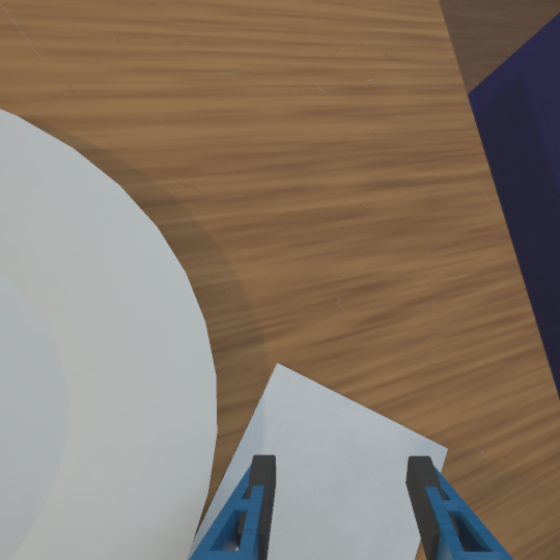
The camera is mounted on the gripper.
What planar move lines the claw up with the tile seen at (x=329, y=474), no forward motion? -> 0.002 m left, 0.042 m down
Which way must you shift to be aligned with the point at (x=361, y=483): left or right? -> right
For a straight-on approach to the point at (x=535, y=135), what lateral and vertical repositioning does the gripper need first? -> 0.225 m right, 0.121 m up
